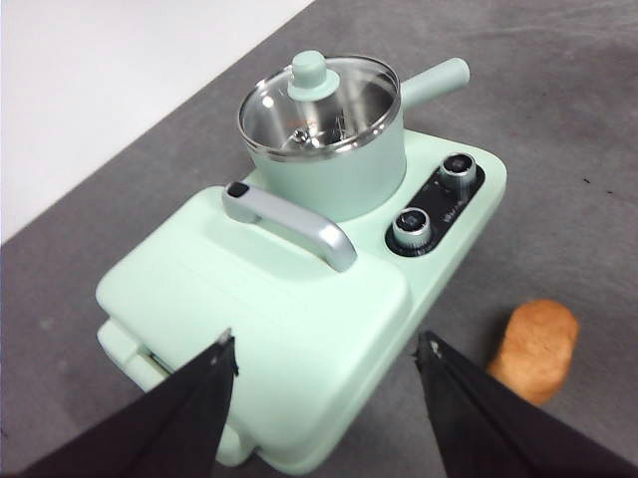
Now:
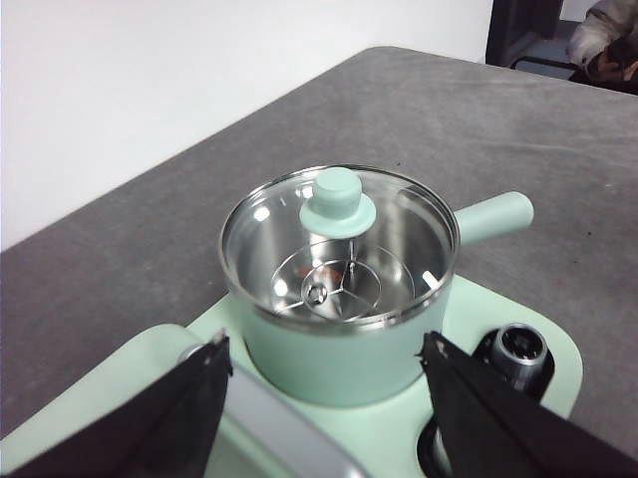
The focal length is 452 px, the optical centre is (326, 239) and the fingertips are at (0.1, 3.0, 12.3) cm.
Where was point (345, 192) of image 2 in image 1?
[313, 65]
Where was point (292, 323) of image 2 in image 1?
[292, 157]
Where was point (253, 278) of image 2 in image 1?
[267, 145]
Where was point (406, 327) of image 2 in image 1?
[365, 150]
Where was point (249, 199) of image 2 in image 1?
[256, 90]
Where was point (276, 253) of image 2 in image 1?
[284, 132]
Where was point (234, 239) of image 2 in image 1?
[249, 117]
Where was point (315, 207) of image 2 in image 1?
[296, 83]
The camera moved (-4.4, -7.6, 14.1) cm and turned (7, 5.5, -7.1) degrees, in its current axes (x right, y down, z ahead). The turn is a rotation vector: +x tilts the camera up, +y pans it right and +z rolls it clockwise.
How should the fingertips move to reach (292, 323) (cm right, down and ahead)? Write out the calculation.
In image 1: (292, 157)
Lens distortion: small
Corrected for the turn = (292, 157) rotated by (-7, -5.5, 7.1) degrees = (256, 206)
Shift in y = 206 - 323 = -117 px
Pixels from centre = 206 - 239 = -33 px
Depth = (focal length × move down - pixels from centre × move ahead) / shift = (452 × (-7.6) - (-33) × 14.1) / (-117) = (-3435.2 - (-465.3)) / (-117) = -2969.9 / (-117) = 25.4 cm
Right of the camera = (x - centre x) × depth / focal length = (292 - 326) × 25.4 / 452 = -1.9 cm
Down from the camera = (y - centre y) × depth / focal length = (323 - 239) × 25.4 / 452 = 4.7 cm
Offset = (right, down, depth) - fingertips = (-1.9, 4.7, 25.4) - (0.1, 3.0, 12.3) = (-2.0, 1.7, 13.1) cm
Between the fingers? no
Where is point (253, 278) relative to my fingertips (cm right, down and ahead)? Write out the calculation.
In image 1: (267, 145)
Lens distortion: small
Corrected for the turn = (267, 145) rotated by (-7, -5.5, 7.1) degrees = (233, 191)
Shift in y = 191 - 278 = -87 px
Pixels from centre = 191 - 239 = -48 px
Depth = (focal length × move down - pixels from centre × move ahead) / shift = (452 × (-7.6) - (-48) × 14.1) / (-87) = (-3435.2 - (-676.8)) / (-87) = -2758.4 / (-87) = 31.7 cm
Right of the camera = (x - centre x) × depth / focal length = (253 - 326) × 31.7 / 452 = -5.1 cm
Down from the camera = (y - centre y) × depth / focal length = (278 - 239) × 31.7 / 452 = 2.7 cm
Offset = (right, down, depth) - fingertips = (-5.1, 2.7, 31.7) - (0.1, 3.0, 12.3) = (-5.2, -0.3, 19.4) cm
Between the fingers? no
